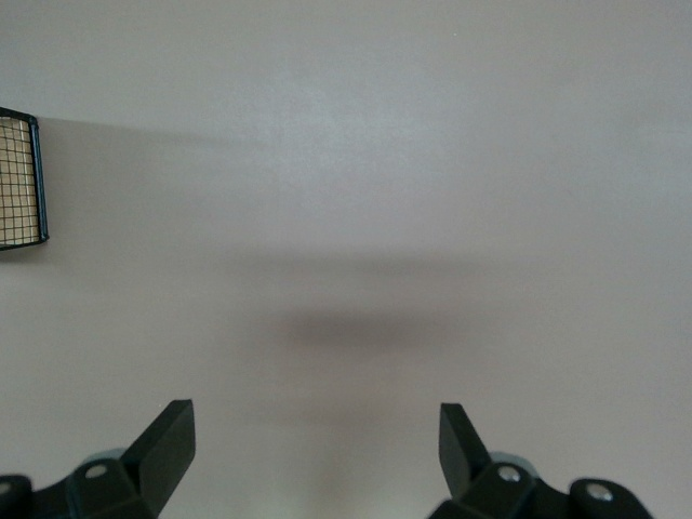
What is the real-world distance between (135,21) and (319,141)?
0.858ft

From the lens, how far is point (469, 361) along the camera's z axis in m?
0.58

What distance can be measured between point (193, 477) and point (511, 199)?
0.59 meters

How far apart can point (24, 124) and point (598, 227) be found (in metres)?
0.73

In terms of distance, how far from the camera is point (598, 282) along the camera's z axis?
55.8 cm

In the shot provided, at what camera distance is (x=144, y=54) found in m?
0.51

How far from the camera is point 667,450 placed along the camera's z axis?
1.971 ft

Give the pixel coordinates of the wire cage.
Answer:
(18, 178)

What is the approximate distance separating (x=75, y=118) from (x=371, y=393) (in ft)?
1.72

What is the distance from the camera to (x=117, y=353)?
570mm

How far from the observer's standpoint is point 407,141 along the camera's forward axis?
20.67 inches

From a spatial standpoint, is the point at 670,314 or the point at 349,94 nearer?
the point at 349,94

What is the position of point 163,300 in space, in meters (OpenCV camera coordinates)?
(-0.247, 0.052, 0.558)

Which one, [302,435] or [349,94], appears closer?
[349,94]

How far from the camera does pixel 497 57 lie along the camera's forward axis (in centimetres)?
50.9

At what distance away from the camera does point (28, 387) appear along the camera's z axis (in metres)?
0.58

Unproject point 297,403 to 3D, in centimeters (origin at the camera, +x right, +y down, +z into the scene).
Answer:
(-7.1, 20.0, 58.4)

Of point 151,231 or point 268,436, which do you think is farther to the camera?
point 268,436
